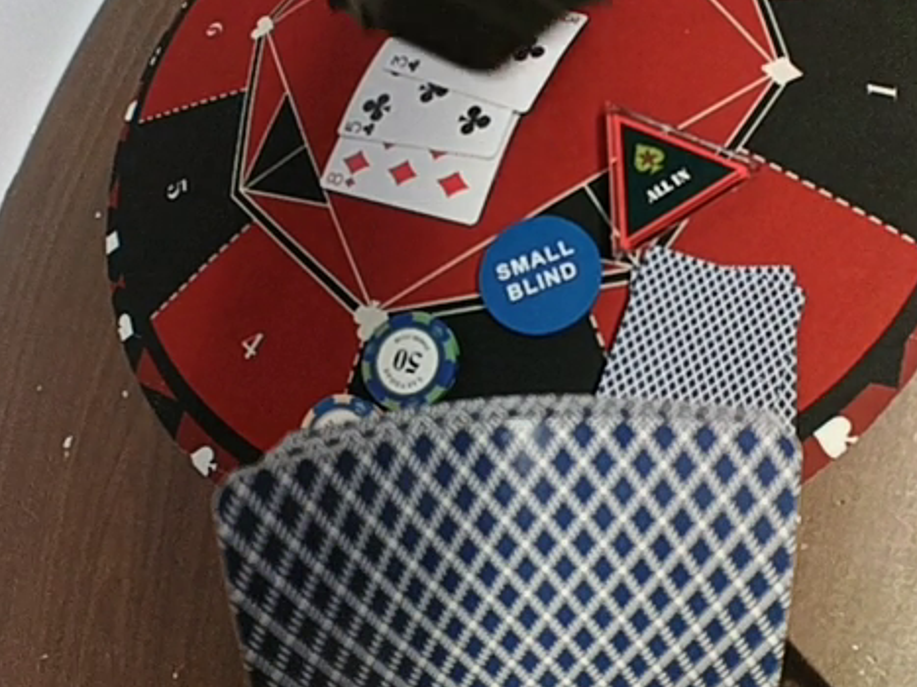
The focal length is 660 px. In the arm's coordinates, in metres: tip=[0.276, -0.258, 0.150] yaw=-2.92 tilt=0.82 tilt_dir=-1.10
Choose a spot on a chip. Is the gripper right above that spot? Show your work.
Chip: pixel (411, 354)
Spot straight below the gripper: (543, 627)
Gap right in the image ≈ -0.084 m
Gap up in the image ≈ 0.081 m
Image right, in the arm's axes = (cos(yaw), sin(yaw)) = (cos(-2.92), sin(-2.92)) = (-0.976, -0.220)
Image up, in the arm's axes = (-sin(yaw), cos(yaw)) = (0.220, -0.976)
Move = gap right · image right + gap up · image up = -0.084 · (-0.976, -0.220) + 0.081 · (0.220, -0.976) = (0.100, -0.061) m
New position = tip + move = (0.276, -0.258) + (0.100, -0.061) = (0.376, -0.319) m
Length of the move = √(0.100² + (-0.061)²) = 0.117 m
Lined up (within 0.02 m)? 0.117 ≥ 0.02, so no
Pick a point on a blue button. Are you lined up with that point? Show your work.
Blue button: pixel (542, 265)
Spot straight below the gripper: (543, 627)
Gap right in the image ≈ -0.033 m
Gap up in the image ≈ 0.114 m
Image right, in the arm's axes = (cos(yaw), sin(yaw)) = (cos(-2.92), sin(-2.92)) = (-0.976, -0.220)
Image up, in the arm's axes = (-sin(yaw), cos(yaw)) = (0.220, -0.976)
Move = gap right · image right + gap up · image up = -0.033 · (-0.976, -0.220) + 0.114 · (0.220, -0.976) = (0.057, -0.104) m
New position = tip + move = (0.276, -0.258) + (0.057, -0.104) = (0.333, -0.362) m
Length of the move = √(0.057² + (-0.104)²) = 0.119 m
Lined up (within 0.02 m)? 0.119 ≥ 0.02, so no
